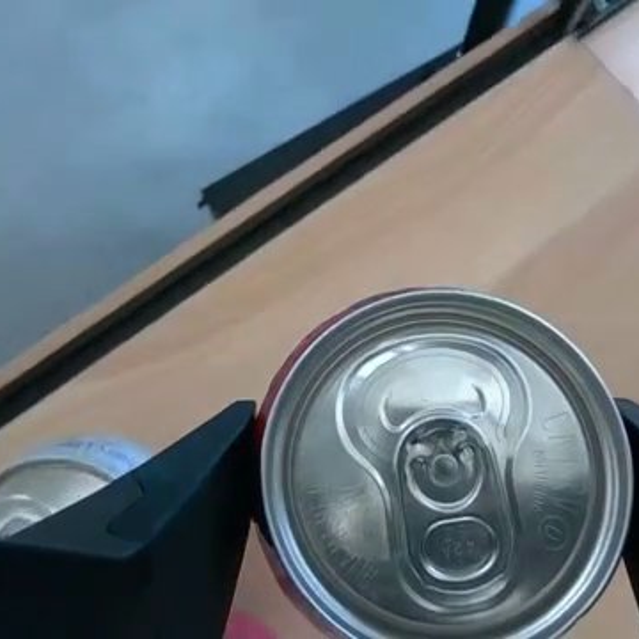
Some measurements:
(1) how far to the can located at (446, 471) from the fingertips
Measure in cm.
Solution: 2.4cm
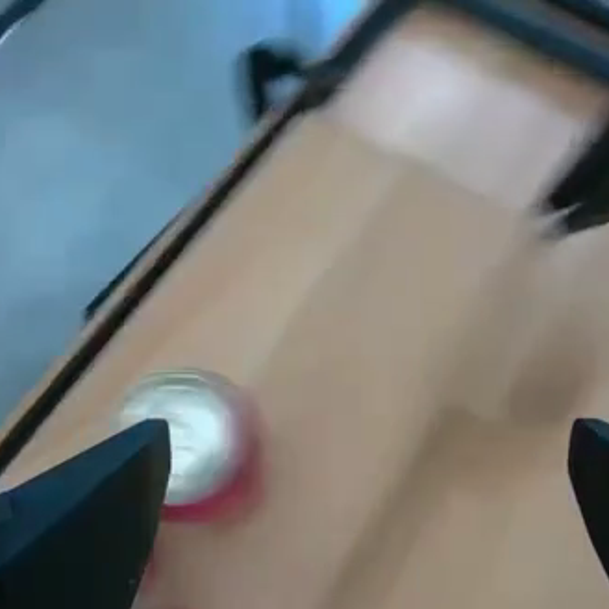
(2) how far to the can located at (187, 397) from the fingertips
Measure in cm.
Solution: 15.0cm
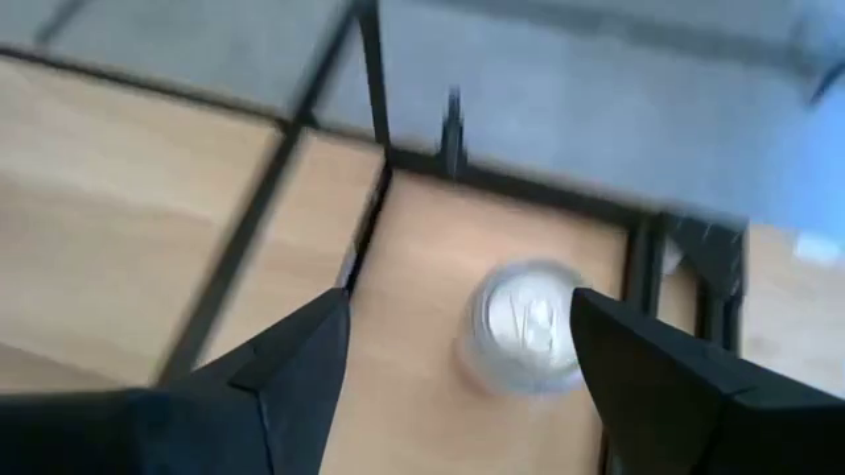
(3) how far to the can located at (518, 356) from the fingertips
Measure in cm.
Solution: 8.7cm
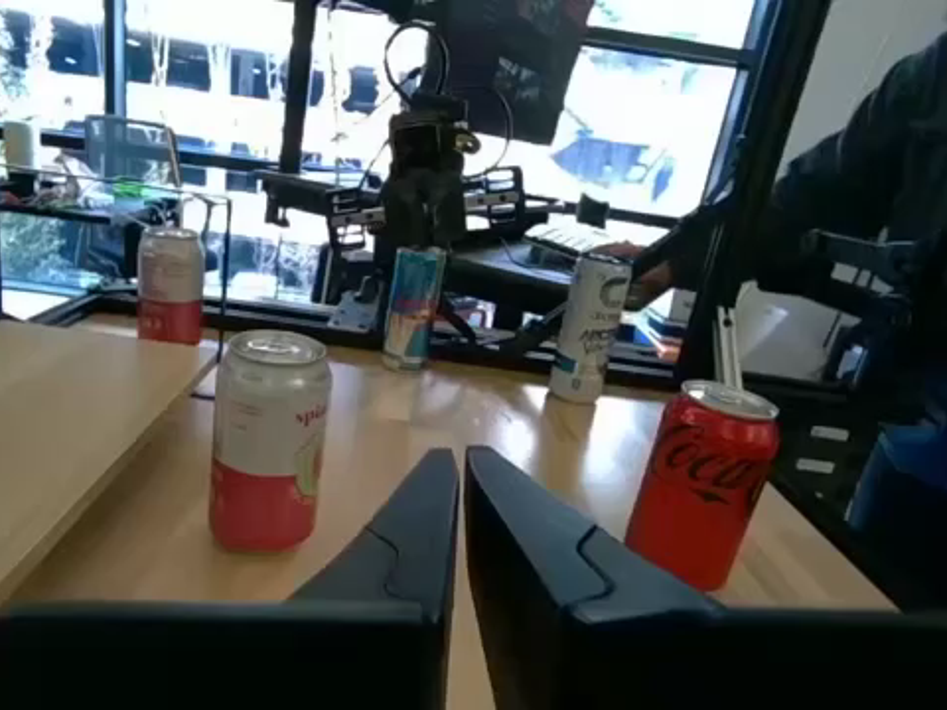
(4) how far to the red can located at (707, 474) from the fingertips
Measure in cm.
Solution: 31.2cm
